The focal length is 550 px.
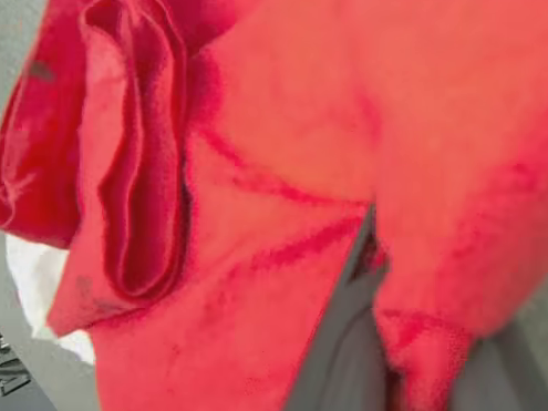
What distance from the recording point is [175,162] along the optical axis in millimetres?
170

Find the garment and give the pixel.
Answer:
[391,64]

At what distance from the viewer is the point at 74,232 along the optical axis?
0.192 metres

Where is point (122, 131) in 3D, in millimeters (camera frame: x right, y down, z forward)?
(-42, -21, 167)

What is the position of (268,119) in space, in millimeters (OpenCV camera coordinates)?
(-1, -25, 159)

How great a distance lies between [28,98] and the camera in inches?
7.39

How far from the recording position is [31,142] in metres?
0.188

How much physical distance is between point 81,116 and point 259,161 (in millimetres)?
63

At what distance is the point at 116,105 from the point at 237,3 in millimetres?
50

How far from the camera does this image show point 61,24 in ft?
0.623

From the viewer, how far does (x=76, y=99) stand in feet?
0.622

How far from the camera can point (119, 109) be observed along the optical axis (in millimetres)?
170

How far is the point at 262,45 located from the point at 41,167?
8.0 cm

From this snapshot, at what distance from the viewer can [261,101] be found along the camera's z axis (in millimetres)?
161

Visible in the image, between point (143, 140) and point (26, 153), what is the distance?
41 millimetres
